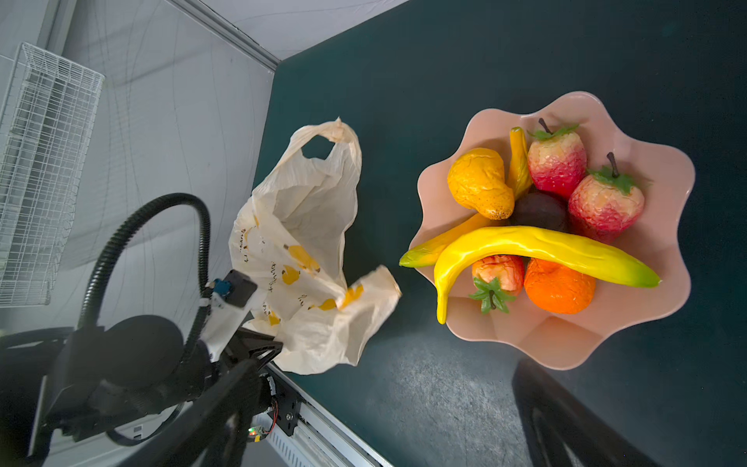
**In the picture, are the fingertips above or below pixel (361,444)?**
above

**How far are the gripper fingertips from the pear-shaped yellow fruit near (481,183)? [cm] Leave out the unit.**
24.1

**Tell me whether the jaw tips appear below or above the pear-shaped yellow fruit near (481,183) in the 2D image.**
below

